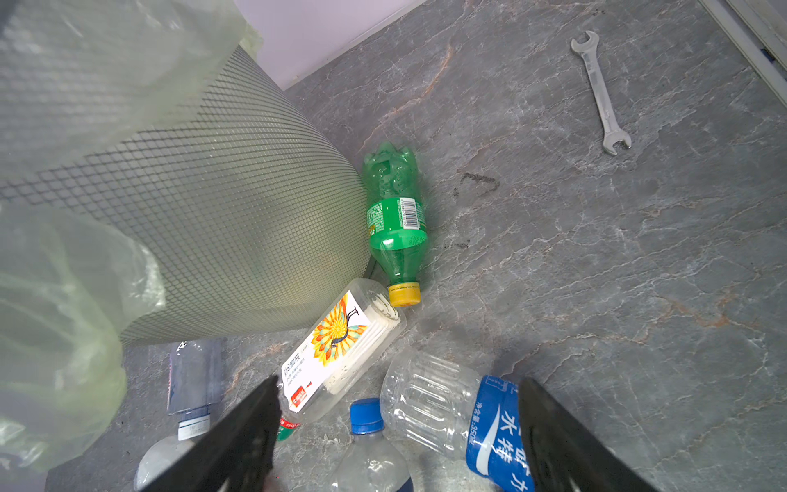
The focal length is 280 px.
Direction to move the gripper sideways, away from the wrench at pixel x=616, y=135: left.
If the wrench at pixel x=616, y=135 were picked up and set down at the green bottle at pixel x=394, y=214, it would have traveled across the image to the left.
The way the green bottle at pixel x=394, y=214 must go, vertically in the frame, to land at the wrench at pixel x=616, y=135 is up.
